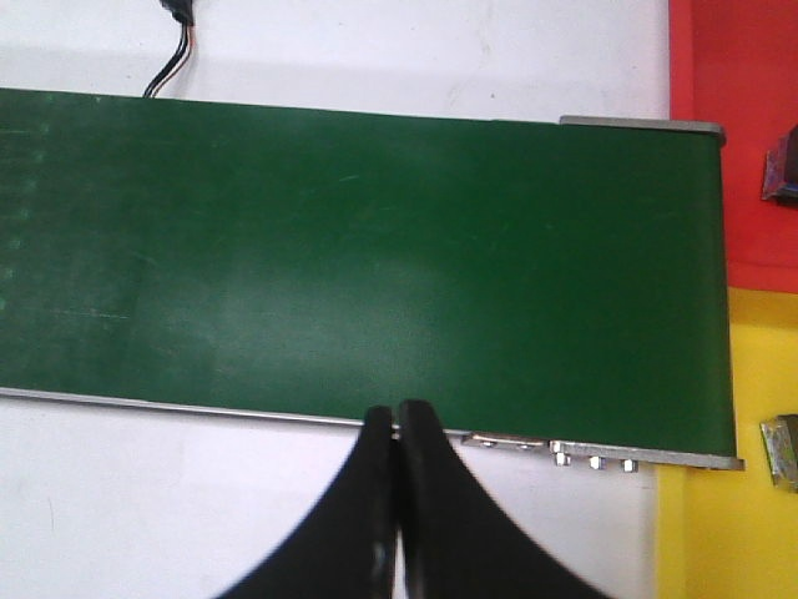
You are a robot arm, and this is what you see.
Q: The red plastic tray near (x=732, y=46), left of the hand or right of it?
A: right
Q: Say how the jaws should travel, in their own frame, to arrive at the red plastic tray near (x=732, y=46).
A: right: 20.4 centimeters, up: 7.4 centimeters and forward: 31.5 centimeters
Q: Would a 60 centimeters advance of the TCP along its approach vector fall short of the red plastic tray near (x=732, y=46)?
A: no
